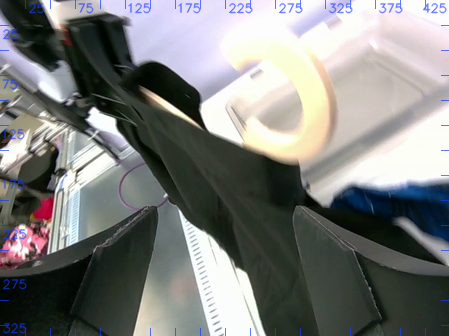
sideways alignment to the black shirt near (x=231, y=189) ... 0.2 inches right
